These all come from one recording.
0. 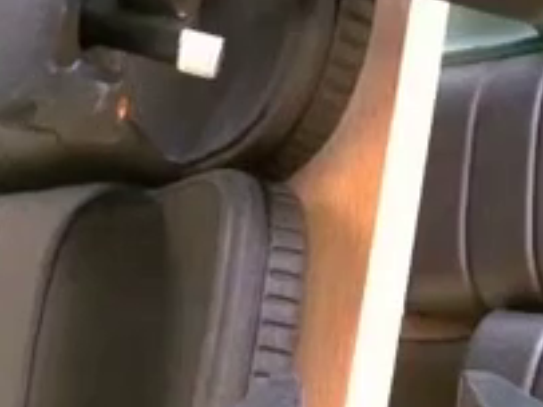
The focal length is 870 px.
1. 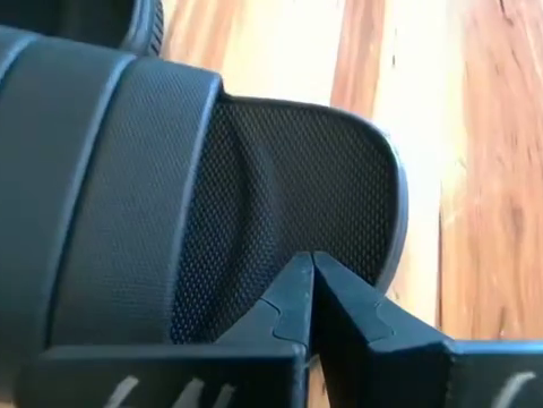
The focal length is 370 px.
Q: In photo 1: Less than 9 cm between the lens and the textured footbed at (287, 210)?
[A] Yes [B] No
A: [B]
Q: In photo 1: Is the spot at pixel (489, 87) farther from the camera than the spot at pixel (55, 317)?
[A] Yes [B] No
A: [A]
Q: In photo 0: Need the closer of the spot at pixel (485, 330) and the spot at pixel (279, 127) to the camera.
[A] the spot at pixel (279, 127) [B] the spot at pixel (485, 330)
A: [A]
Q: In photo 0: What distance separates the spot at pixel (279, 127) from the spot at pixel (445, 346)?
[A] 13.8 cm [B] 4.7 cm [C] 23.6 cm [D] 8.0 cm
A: [A]
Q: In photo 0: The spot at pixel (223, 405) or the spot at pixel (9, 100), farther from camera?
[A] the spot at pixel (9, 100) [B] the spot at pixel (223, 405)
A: [B]
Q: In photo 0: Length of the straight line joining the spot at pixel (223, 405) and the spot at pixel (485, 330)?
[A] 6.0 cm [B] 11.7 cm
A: [B]
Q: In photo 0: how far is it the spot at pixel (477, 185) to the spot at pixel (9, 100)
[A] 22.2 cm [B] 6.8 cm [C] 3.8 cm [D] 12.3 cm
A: [A]
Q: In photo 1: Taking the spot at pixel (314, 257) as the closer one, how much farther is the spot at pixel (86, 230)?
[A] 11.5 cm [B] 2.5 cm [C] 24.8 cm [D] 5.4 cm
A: [B]
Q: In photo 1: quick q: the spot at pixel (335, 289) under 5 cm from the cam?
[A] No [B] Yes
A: [A]
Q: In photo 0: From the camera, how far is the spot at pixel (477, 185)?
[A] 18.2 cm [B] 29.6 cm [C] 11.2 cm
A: [B]
